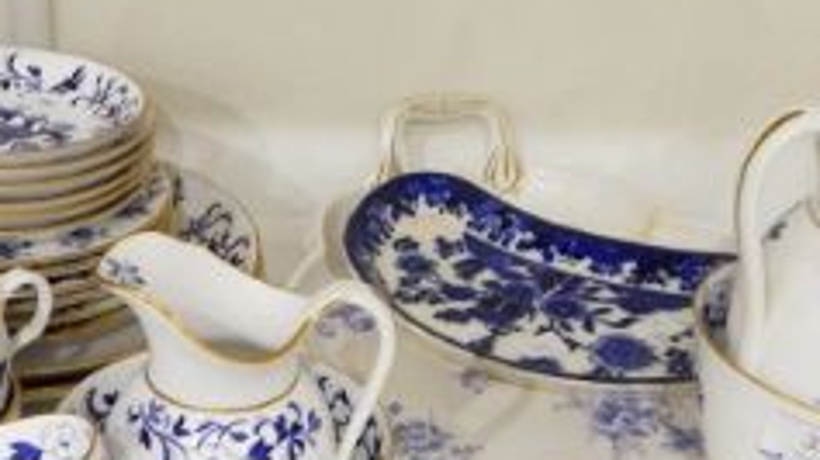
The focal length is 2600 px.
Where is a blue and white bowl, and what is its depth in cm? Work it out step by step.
Pixel: (527, 285)
Edge pixels: (344, 226), (690, 337)
Apparent span = sqrt((690 - 344)^2 + (337 - 226)^2) = 363 px
Actual span ≈ 14.6 cm
Distance from the camera = focal length * actual span / apparent span = 2600 * 14.6 / 363 = 104.6 cm
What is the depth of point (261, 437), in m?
0.833
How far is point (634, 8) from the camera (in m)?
1.073
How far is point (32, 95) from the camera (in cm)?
99.8
